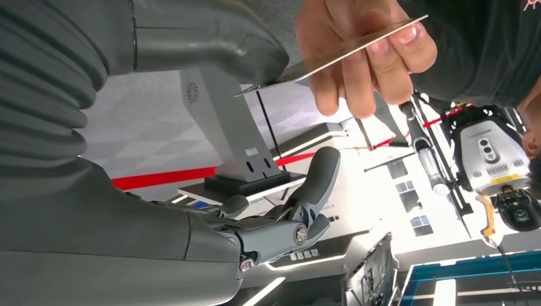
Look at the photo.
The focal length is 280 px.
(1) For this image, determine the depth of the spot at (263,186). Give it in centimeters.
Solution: 105.4
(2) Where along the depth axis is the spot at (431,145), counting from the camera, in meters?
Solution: 1.576
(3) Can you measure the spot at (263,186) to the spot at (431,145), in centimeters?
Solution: 110.7
